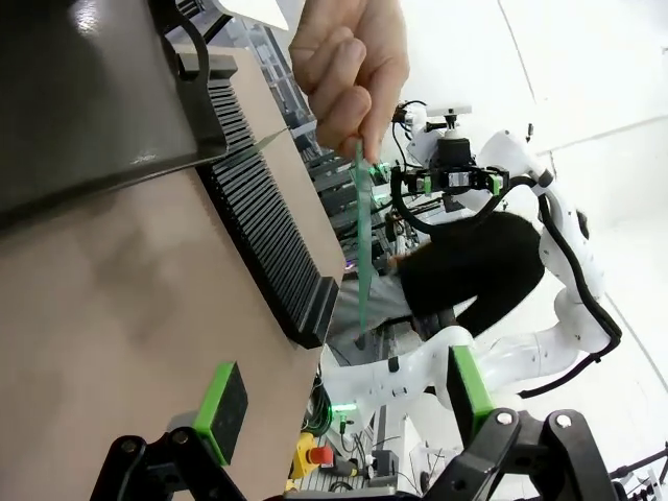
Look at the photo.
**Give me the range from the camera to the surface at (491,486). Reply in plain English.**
Along the camera's viewing axis, the surface at (491,486) is 79 millimetres out.

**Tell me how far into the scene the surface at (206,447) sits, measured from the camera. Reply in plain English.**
The surface at (206,447) sits 93 millimetres from the camera.

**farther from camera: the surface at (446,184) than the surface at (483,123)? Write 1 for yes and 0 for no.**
0

